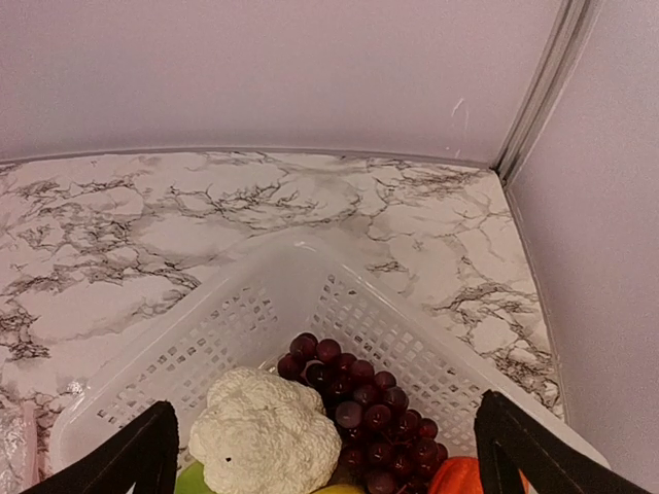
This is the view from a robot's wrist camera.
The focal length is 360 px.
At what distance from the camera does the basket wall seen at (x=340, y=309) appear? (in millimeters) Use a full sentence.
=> Looking through the camera, the basket wall seen at (x=340, y=309) is about 275 millimeters away.
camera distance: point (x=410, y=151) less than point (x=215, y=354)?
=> No
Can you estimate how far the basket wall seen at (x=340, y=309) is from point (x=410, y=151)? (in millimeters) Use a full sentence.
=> The real-world distance between point (x=410, y=151) and the basket wall seen at (x=340, y=309) is approximately 325 millimeters.
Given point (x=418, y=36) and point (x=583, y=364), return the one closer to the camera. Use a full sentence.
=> Of the two, point (x=418, y=36) and point (x=583, y=364), the one nearest the camera is point (x=583, y=364).
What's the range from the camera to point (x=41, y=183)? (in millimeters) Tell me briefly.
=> Point (x=41, y=183) has a depth from the camera of 444 millimeters.
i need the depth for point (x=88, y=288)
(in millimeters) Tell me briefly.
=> The z-distance from the camera to point (x=88, y=288) is 348 millimeters.
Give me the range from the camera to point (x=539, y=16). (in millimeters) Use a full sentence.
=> The distance between the camera and point (x=539, y=16) comes out to 320 millimeters.
